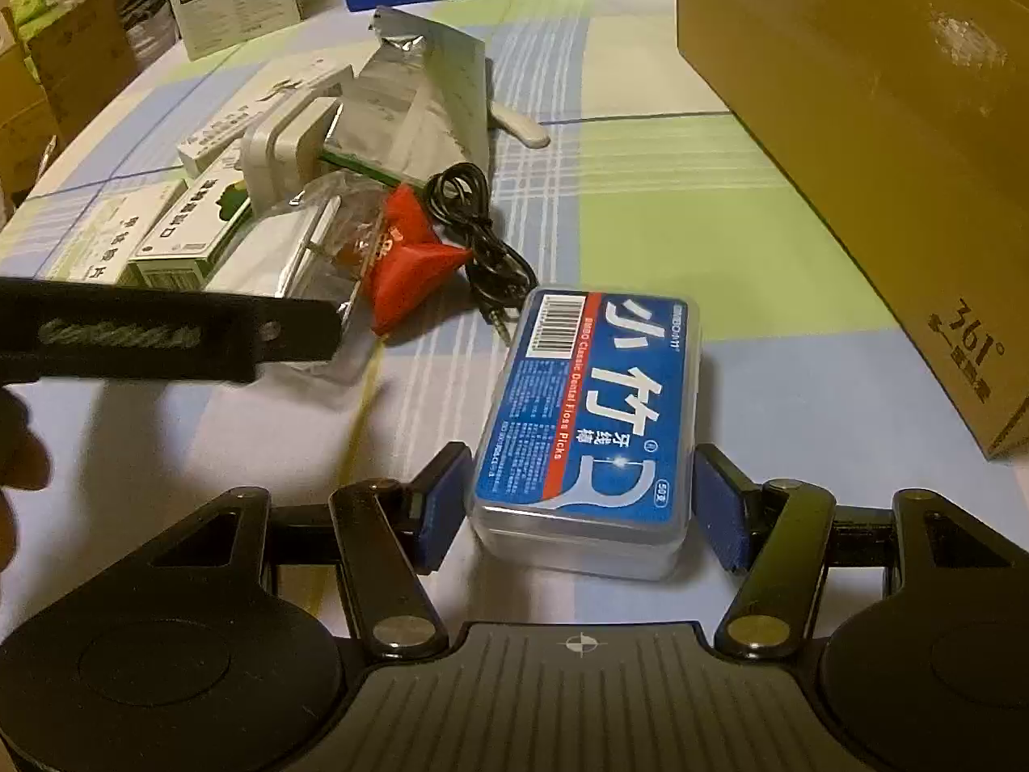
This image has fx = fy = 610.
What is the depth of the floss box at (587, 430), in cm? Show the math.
Real size ≈ 4.5 cm
Opposite edges: (488, 419), (693, 442)
Apparent size = √((693 - 488)² + (442 - 419)²) = 206 px
Depth = focal length × real size / apparent size = 610 × 4.5 / 206 = 13.3 cm
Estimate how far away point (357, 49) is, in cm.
44.3
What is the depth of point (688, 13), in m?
0.34
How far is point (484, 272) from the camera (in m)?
0.22
